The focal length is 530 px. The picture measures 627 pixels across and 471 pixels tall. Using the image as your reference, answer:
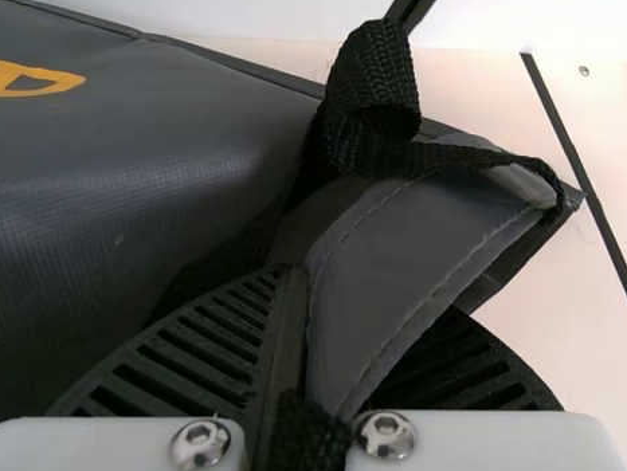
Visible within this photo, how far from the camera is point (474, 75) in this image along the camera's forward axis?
50.2 centimetres

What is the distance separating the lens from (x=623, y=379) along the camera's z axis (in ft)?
1.41

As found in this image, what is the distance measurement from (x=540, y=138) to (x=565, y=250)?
0.12 metres

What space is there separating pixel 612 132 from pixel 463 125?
0.21 meters

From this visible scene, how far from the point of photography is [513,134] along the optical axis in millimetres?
491

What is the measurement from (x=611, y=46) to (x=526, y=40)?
0.14m

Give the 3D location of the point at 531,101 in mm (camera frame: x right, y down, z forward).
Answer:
(224, -139, 520)

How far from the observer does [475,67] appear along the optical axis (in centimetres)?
50.8

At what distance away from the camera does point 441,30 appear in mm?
474

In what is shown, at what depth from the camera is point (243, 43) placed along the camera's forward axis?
0.42 m

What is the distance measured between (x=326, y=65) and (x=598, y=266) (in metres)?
0.31

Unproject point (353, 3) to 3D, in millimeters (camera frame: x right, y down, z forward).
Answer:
(32, -185, 414)

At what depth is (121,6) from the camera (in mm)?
368

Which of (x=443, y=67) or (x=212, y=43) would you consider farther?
(x=443, y=67)

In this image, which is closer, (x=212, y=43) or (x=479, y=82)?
(x=212, y=43)

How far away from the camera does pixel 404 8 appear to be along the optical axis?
433 millimetres

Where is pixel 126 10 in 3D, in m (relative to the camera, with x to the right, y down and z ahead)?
(-0.129, -0.157, 0.373)

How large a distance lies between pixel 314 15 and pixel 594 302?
0.35 m

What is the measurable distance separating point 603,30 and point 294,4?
1.185 ft

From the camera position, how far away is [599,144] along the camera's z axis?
53.7 centimetres

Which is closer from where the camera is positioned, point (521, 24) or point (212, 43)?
point (212, 43)
